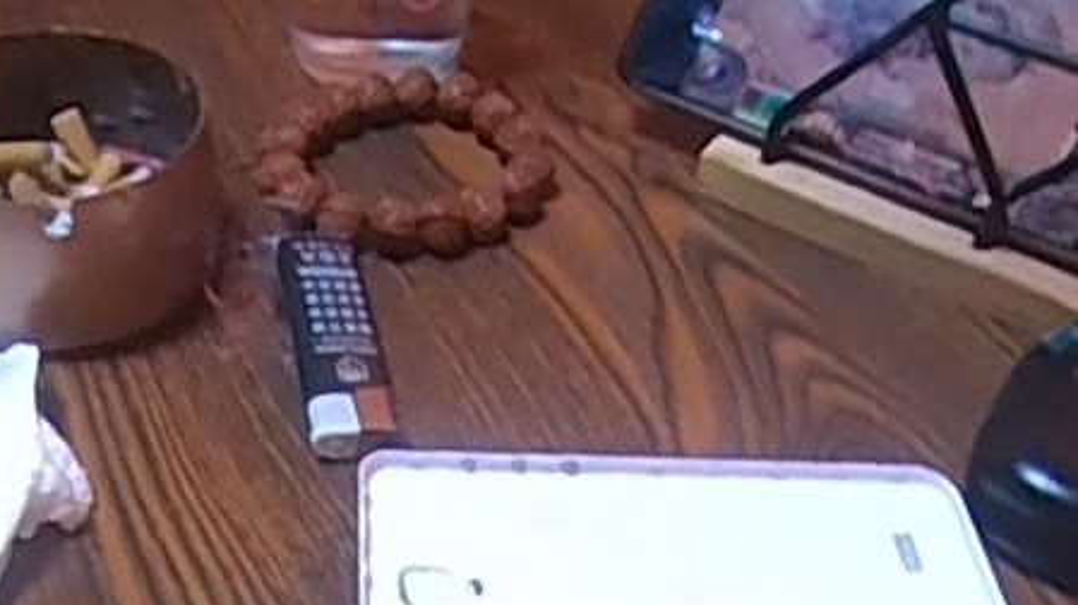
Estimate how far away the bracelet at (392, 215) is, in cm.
44.2
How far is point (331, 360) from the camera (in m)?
0.38
